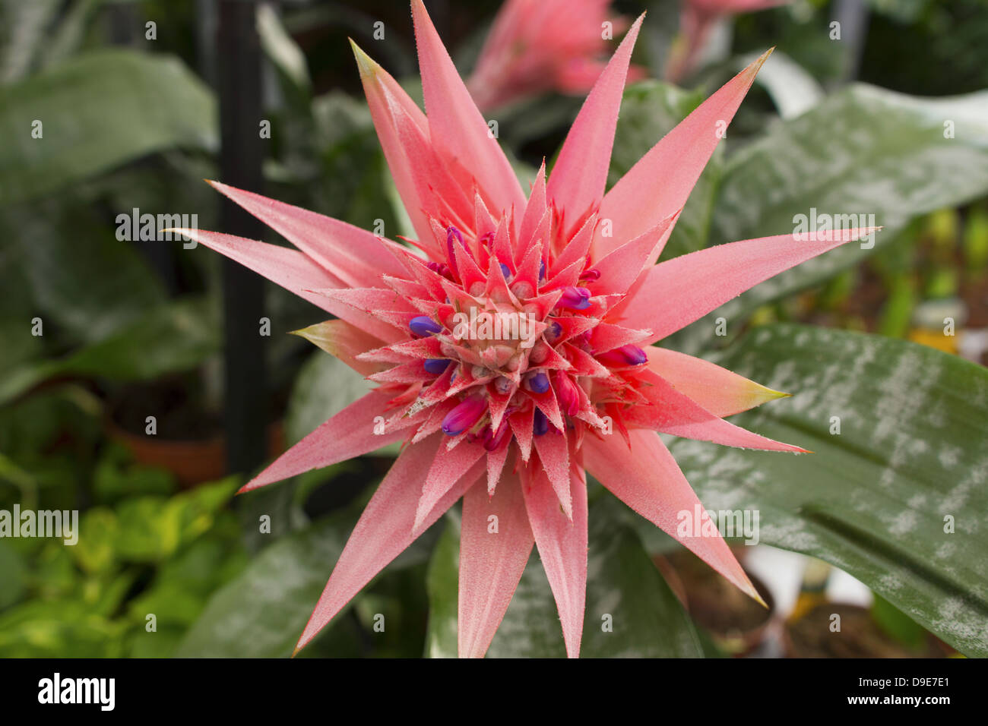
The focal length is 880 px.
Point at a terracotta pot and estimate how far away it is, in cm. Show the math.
Pixel: (187, 453)
Opposite edges: (108, 434), (283, 449)
Size in pixels = √((283 − 108)² + (449 − 434)²) = 176 px
True size ≈ 13.5 cm
Depth = focal length × true size ÷ size in pixels = 880 × 13.5 ÷ 176 = 67.5 cm
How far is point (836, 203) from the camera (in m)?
0.460
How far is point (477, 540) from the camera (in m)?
0.334
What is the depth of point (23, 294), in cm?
66.1
